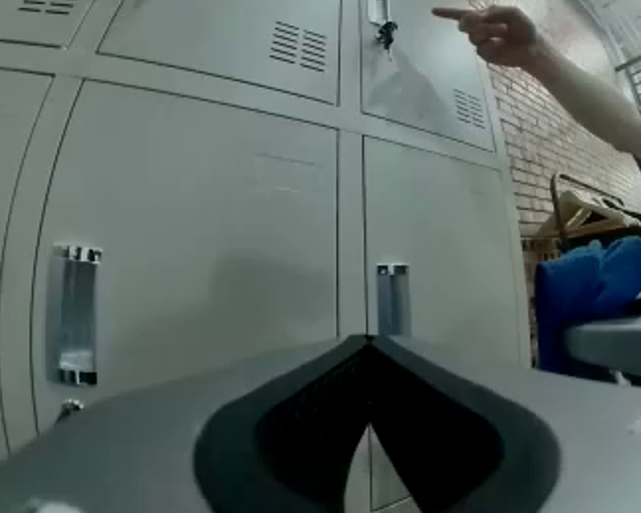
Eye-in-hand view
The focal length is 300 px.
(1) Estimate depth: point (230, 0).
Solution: 10.7 inches
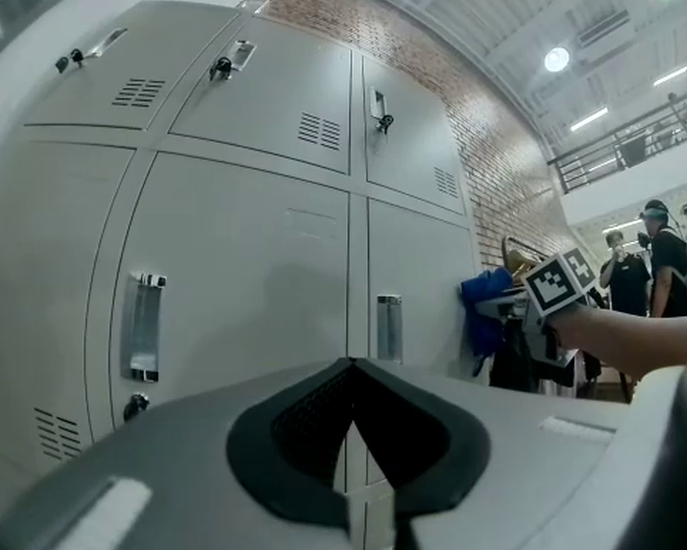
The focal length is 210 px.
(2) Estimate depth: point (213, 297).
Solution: 8.1 inches
